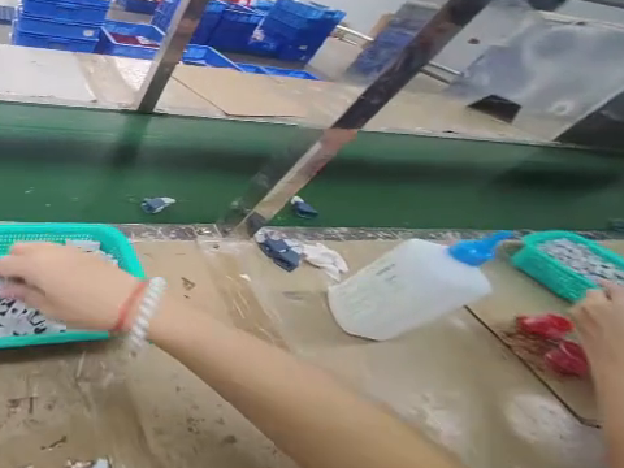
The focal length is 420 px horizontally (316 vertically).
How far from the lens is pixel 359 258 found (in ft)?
2.44

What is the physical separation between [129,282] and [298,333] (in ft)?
0.98

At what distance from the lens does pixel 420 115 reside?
5.030 ft

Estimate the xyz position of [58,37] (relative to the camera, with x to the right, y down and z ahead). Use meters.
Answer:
(-1.006, -1.183, 1.566)

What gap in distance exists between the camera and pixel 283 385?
0.32 metres

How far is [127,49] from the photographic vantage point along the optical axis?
6.042 feet

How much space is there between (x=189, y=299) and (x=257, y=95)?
2.670 ft

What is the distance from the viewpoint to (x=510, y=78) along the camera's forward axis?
74.68 inches

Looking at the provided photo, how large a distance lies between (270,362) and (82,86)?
0.82m

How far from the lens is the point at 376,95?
46.7 centimetres

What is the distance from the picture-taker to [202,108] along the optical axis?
1.00 metres

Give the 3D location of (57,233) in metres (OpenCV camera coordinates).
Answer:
(-0.249, 0.018, 0.421)

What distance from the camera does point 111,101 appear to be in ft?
2.64

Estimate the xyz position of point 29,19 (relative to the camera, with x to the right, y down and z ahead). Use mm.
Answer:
(-1128, -1295, 1468)

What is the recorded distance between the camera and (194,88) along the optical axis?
1.09m
